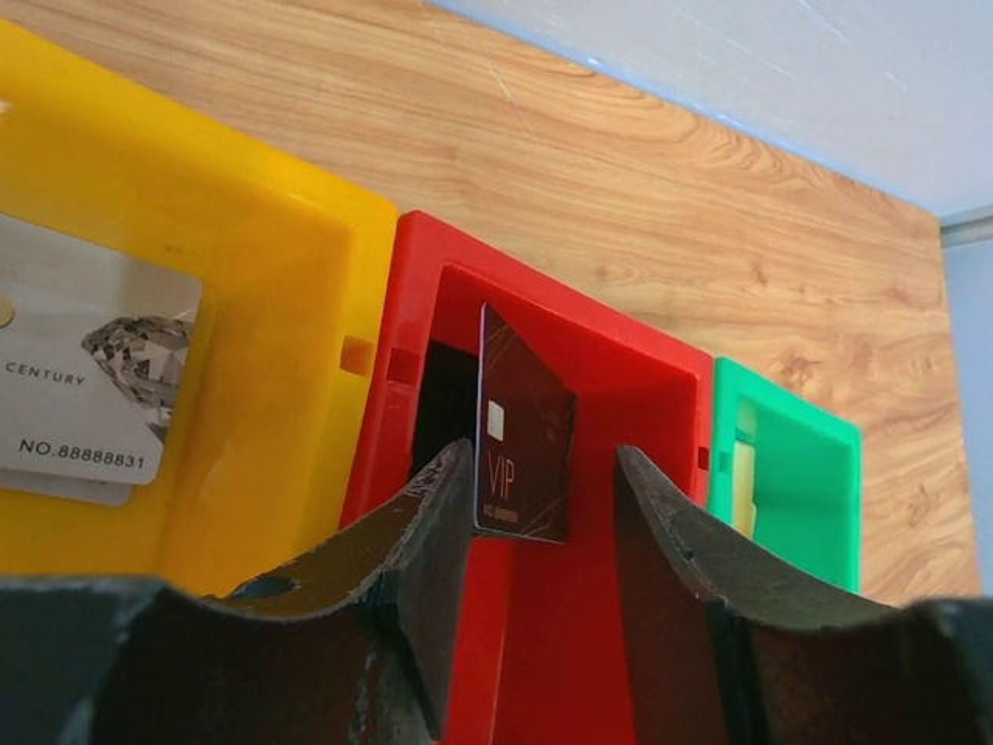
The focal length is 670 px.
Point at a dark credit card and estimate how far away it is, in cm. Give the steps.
Position in the image: (525, 399)
Edges: (520, 536), (528, 347)
Apparent size = √((528 - 520)² + (536 - 347)²) = 189 px
True size ≈ 5.3 cm
Distance from the camera = focal length · true size / apparent size = 670 · 5.3 / 189 = 18.8 cm
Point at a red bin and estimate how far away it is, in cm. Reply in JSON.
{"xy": [539, 689], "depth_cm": 22.8}
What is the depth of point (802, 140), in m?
0.442
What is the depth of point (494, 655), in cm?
24.1
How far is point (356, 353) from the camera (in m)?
0.135
